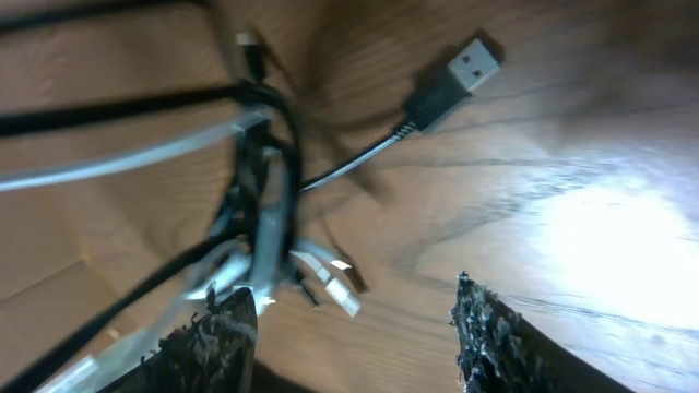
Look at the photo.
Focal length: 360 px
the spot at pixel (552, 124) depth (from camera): 0.112m
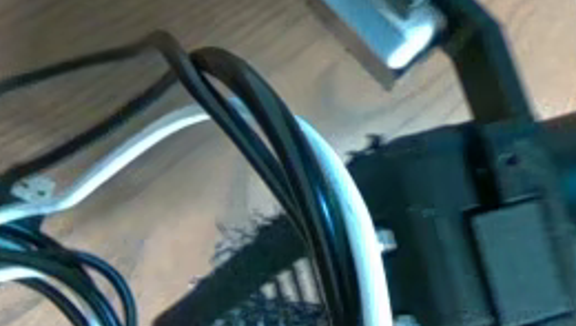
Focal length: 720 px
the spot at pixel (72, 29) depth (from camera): 0.286m
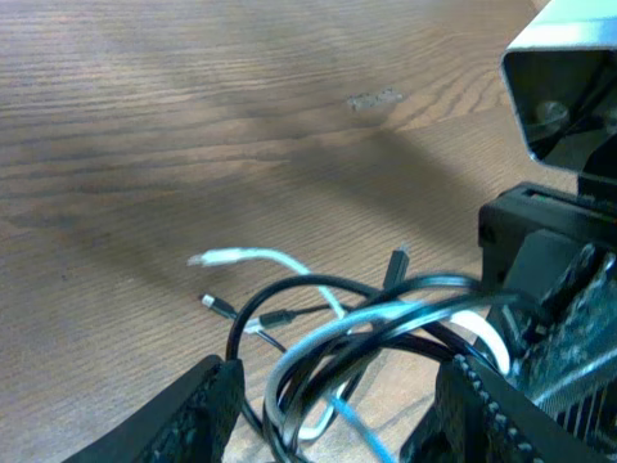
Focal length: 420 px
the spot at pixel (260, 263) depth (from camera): 0.335m
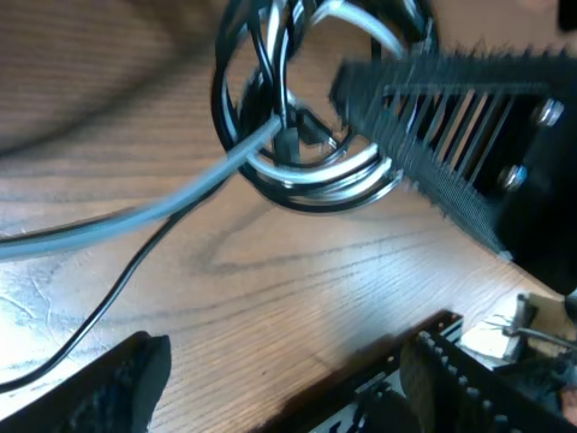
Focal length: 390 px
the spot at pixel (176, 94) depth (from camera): 0.217m
